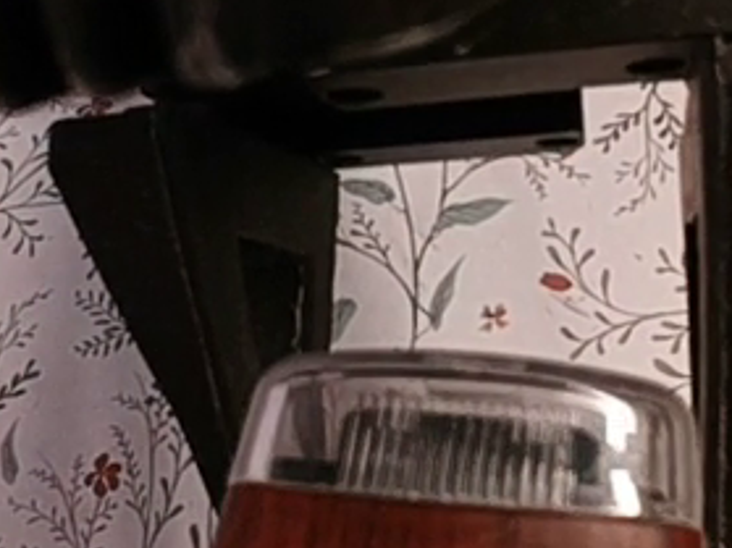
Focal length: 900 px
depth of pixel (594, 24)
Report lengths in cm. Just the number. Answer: 9.8
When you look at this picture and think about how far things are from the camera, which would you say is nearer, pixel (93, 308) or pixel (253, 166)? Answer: pixel (253, 166)
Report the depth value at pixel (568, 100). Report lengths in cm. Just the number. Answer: 14.6
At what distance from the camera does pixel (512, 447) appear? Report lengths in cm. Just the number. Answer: 6.6
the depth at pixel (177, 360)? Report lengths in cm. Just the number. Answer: 12.4
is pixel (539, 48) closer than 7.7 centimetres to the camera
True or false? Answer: false
